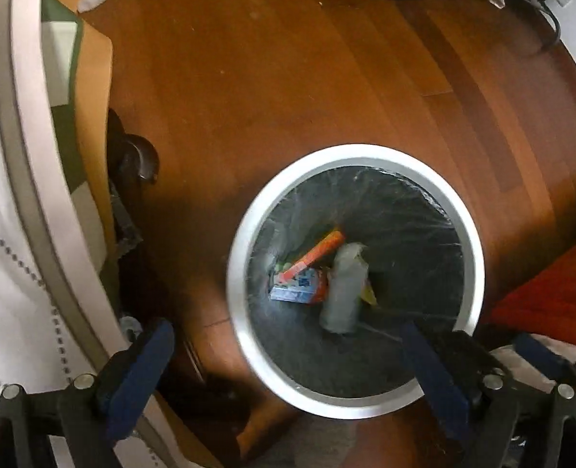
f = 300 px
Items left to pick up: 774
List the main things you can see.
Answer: Round bin, bits of trash, wooden floor, patterned fabric, dark gripper fingers
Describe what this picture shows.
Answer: A gripper is held above a white-rimmed round bin with a dark lining and a few bits of trash in it, on a wooden floor beside striped, patterned fabric.
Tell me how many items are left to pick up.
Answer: 774 items
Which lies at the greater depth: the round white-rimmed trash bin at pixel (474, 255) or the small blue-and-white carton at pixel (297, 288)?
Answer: the small blue-and-white carton
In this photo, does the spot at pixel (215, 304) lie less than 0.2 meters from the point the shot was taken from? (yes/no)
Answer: no
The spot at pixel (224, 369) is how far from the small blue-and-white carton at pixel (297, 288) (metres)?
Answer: 0.200 meters
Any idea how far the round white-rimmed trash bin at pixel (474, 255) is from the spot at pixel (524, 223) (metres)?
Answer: 0.542 meters
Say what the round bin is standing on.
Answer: The round bin is standing on a brown wooden floor.
